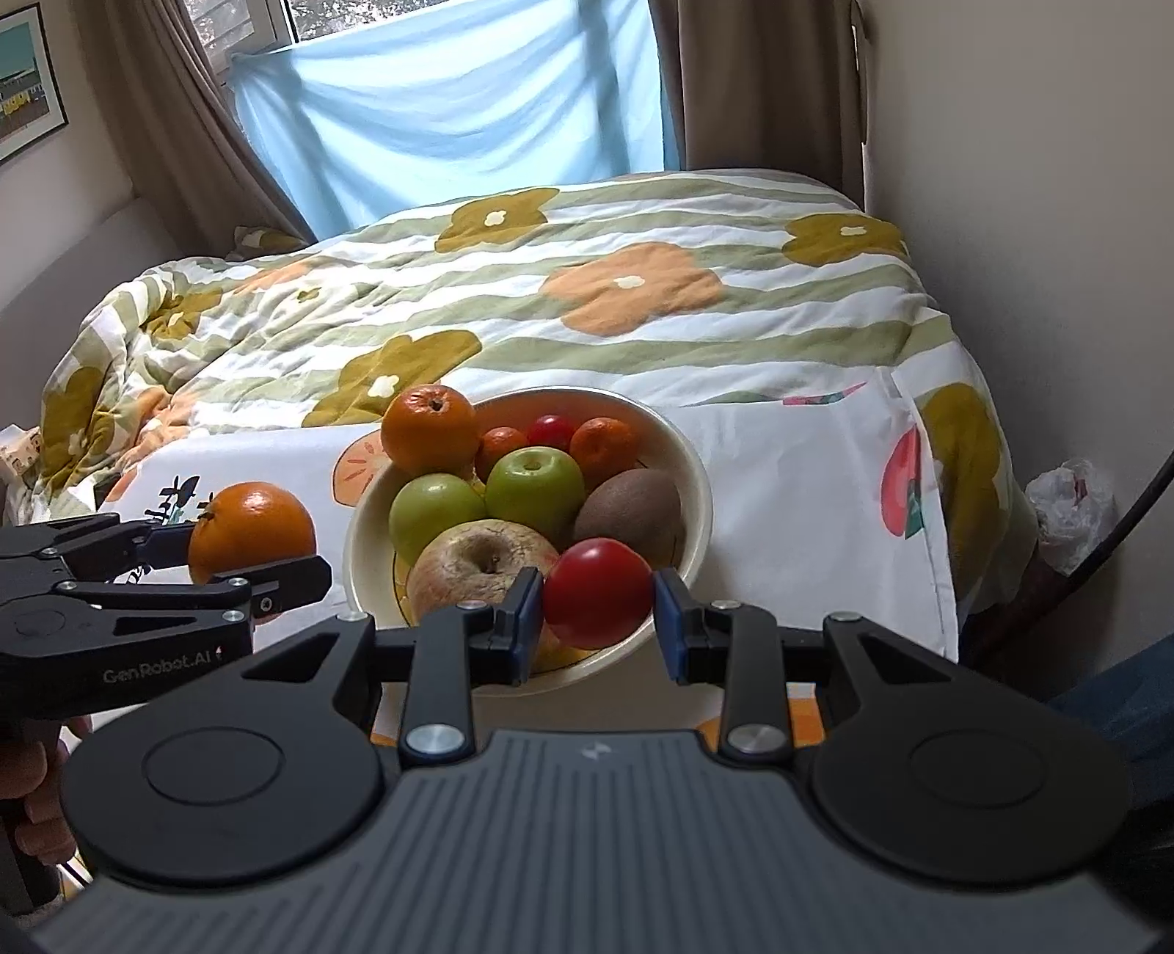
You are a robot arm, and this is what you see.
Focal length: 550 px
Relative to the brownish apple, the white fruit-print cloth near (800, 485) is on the right in the image.
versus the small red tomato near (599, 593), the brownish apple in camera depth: farther
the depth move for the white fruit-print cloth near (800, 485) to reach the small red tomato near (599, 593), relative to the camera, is closer
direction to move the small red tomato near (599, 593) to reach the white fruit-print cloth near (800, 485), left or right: right
